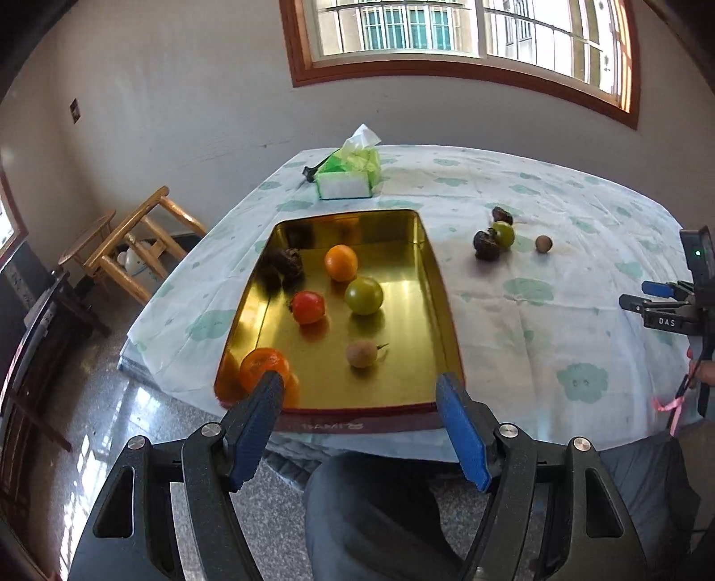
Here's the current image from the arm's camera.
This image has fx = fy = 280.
I want to know how far the point at (400, 94) is from the camera. Tell me briefly. Around 31.9 in.
Determine whether the point at (184, 430) or the point at (547, 220) is closer to the camera. Answer in a sentence. Pretty sure it's the point at (547, 220).
Depth reading at the point at (301, 484)? Answer in a sentence. Its depth is about 24.4 in.
I'd like the distance from the camera to the point at (258, 448). Answer in a sentence. That's 3.1 in.
What is the distance between the camera and the point at (206, 176)? Tell me briefly. Looks like 47.1 in.
